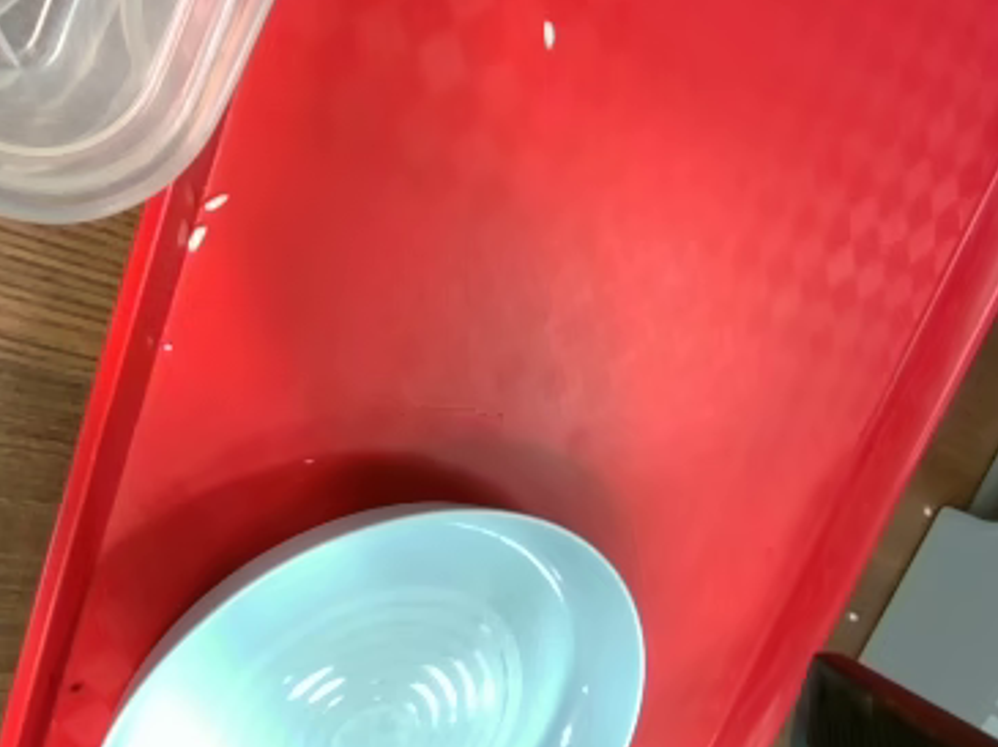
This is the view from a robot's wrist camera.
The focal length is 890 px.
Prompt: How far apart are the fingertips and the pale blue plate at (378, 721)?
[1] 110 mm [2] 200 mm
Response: [2] 200 mm

